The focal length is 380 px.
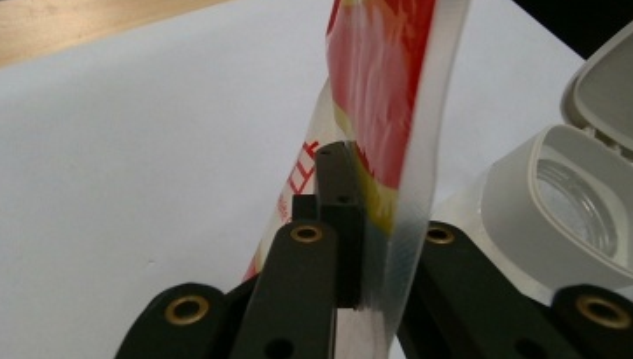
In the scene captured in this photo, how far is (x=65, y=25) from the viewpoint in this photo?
287 mm

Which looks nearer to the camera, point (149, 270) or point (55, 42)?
point (149, 270)

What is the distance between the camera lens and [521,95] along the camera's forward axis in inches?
14.92

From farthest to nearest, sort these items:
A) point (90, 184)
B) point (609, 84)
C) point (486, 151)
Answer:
1. point (486, 151)
2. point (90, 184)
3. point (609, 84)

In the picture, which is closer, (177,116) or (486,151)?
(177,116)

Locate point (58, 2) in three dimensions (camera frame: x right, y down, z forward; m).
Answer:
(-0.208, -0.142, 0.296)

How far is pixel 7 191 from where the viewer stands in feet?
0.661

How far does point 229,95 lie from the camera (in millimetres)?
277

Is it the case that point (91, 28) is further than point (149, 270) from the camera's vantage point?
Yes

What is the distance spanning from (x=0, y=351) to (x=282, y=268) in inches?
7.20

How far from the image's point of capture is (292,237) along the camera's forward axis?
0.076 meters

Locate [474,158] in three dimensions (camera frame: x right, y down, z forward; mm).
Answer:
(133, -18, 321)

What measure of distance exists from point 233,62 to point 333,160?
0.714ft

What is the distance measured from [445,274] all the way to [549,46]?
0.477 metres

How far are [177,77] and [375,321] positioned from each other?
24.5 cm

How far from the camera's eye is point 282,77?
30.0 cm

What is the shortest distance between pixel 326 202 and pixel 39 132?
8.65 inches

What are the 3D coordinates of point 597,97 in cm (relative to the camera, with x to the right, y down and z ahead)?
(14.9, -4.4, 20.1)

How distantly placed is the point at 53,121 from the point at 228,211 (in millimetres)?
120

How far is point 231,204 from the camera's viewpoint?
23.7 centimetres

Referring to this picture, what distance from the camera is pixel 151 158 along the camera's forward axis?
0.235m

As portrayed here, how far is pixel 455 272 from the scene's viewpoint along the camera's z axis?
0.216ft

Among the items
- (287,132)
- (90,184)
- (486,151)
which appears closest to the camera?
(90,184)
